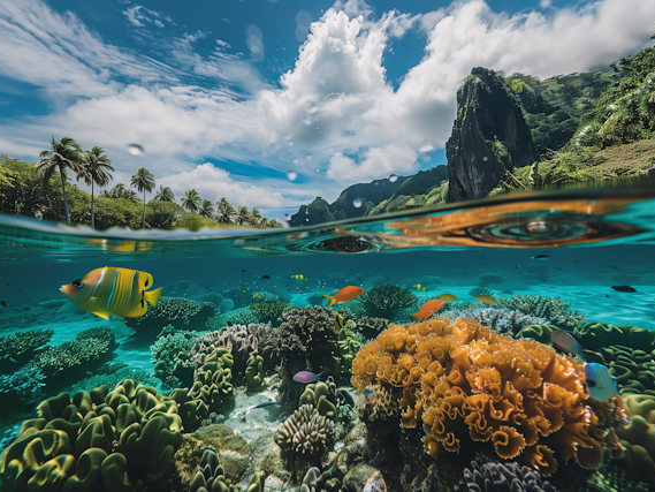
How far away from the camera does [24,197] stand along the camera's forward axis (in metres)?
37.0

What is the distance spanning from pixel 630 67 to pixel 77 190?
80.4m

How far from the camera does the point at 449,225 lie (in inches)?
300

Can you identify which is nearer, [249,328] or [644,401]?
[644,401]

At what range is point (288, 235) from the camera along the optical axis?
954cm

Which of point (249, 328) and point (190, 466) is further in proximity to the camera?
point (249, 328)

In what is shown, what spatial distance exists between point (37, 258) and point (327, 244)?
1929cm

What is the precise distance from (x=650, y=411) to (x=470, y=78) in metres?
66.6

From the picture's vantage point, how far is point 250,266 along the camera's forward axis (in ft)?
208

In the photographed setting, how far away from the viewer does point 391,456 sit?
3.45 meters

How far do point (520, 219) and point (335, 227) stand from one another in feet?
16.3

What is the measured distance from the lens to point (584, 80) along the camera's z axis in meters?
54.7

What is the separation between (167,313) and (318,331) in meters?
7.98

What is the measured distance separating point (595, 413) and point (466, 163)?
5622cm

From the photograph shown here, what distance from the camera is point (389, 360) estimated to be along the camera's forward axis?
3674mm

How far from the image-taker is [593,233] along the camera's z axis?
8.02m

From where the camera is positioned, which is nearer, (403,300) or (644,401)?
(644,401)

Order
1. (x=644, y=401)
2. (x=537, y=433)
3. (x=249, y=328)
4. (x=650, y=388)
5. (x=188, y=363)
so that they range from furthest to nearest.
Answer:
(x=249, y=328), (x=188, y=363), (x=650, y=388), (x=644, y=401), (x=537, y=433)

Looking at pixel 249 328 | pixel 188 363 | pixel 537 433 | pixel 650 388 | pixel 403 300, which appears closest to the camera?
pixel 537 433

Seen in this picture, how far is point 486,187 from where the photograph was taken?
4637 centimetres

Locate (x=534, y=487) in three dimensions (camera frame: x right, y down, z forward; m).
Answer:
(1.90, 2.22, 2.42)

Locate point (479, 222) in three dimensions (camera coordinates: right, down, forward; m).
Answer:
(4.18, -0.63, 7.25)

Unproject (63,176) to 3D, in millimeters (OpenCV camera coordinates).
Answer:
(-33244, -8664, 31999)
